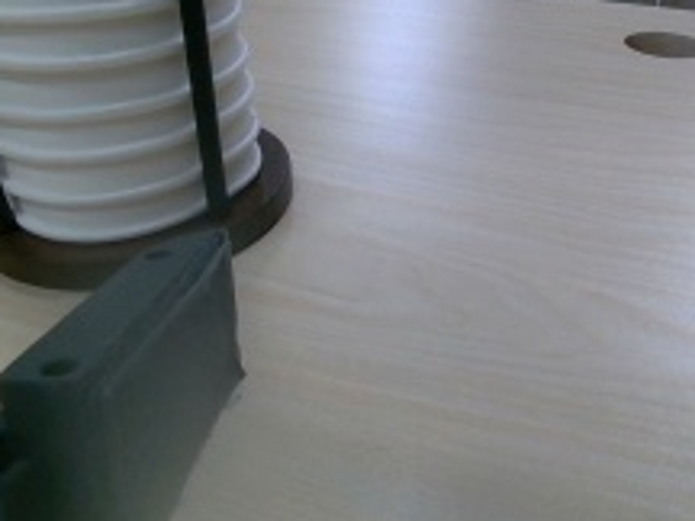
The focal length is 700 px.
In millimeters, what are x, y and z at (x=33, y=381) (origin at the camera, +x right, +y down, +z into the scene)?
(-28, 11, 69)

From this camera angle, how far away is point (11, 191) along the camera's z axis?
0.733 feet

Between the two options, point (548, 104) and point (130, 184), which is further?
point (548, 104)

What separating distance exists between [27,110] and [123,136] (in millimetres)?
25

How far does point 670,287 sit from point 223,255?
0.154 m

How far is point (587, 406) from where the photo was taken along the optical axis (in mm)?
169

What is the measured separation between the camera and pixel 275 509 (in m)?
0.155

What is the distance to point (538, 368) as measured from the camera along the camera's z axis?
18.1cm

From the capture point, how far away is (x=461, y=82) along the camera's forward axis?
1.144 ft

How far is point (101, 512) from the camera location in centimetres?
7.3

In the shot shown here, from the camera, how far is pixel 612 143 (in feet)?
0.933

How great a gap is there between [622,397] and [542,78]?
0.224 metres

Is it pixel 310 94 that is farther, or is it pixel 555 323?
pixel 310 94

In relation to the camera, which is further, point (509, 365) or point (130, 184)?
point (130, 184)

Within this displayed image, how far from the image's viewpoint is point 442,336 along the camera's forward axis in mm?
194

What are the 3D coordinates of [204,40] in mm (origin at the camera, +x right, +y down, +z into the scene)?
(-39, -61, 197)

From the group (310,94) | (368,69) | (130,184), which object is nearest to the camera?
(130,184)

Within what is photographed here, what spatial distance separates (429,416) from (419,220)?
0.294 ft

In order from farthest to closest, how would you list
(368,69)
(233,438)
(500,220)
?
(368,69) → (500,220) → (233,438)

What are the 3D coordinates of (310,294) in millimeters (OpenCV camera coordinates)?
(-10, 10, 215)

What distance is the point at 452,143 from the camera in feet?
0.959

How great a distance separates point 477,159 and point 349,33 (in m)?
0.178
